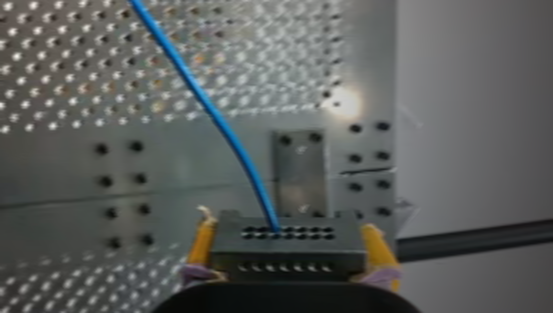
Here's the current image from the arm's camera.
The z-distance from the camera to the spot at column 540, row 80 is 46.2 centimetres.
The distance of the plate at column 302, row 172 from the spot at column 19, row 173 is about 26.1 centimetres.
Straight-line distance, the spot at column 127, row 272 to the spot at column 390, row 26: 35.3 centimetres.
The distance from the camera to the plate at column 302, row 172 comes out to 43.2 centimetres.
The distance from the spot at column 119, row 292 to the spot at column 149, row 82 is 20.8 centimetres.
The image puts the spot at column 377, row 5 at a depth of 42.1 centimetres.
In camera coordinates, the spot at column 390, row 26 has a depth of 42.4 centimetres.
